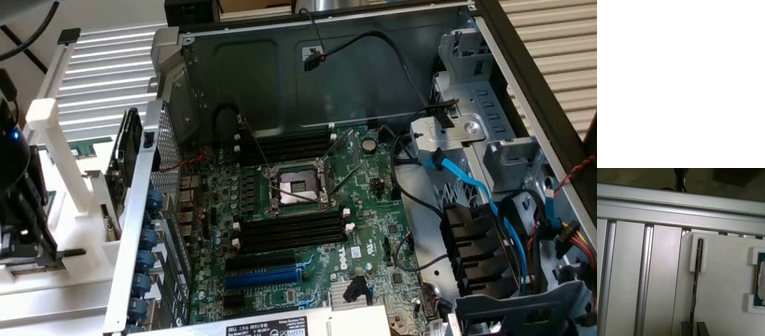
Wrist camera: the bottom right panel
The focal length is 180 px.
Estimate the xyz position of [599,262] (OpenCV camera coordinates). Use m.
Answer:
(-0.085, 0.011, 0.183)

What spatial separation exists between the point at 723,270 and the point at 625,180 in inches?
41.60

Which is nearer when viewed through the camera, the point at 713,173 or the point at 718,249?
the point at 718,249

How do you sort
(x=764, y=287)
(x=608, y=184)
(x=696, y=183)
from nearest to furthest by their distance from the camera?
1. (x=764, y=287)
2. (x=608, y=184)
3. (x=696, y=183)

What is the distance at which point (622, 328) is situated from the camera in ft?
0.584

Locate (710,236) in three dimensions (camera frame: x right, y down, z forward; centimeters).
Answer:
(3.0, -1.6, 18.4)

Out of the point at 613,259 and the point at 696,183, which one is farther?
the point at 696,183

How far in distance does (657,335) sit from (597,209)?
0.146 meters

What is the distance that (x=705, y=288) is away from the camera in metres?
0.179

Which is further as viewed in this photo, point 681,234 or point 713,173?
point 713,173

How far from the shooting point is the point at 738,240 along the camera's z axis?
18.5 cm

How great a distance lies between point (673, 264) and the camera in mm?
185

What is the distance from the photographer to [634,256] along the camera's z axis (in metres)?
0.185

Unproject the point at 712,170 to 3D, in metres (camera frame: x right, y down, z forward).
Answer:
(0.188, -0.491, 1.088)

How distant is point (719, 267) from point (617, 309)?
114mm

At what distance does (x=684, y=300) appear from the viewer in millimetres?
180

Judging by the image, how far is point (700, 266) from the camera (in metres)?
0.159

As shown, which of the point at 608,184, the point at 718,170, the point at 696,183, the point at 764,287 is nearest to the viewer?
the point at 764,287

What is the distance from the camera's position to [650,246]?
188 mm

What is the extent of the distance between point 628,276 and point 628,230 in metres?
0.048

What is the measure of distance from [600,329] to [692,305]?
3.99 inches

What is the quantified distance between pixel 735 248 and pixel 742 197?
3.298 ft

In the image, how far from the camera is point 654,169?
107.8 cm
